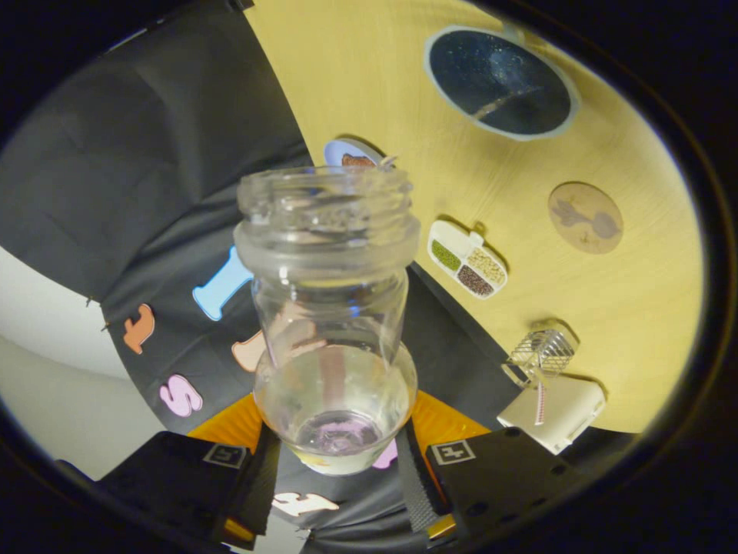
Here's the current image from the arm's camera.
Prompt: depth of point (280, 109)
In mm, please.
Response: Around 723 millimeters.

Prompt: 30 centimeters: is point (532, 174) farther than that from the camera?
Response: No

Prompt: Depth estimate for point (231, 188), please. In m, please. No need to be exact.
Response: Around 0.84 meters.

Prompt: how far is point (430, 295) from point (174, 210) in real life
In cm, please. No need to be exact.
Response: About 106 centimeters.

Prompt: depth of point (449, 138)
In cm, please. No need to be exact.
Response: Roughly 23 centimeters.

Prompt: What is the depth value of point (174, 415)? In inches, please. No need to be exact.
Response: The depth is 27 inches.

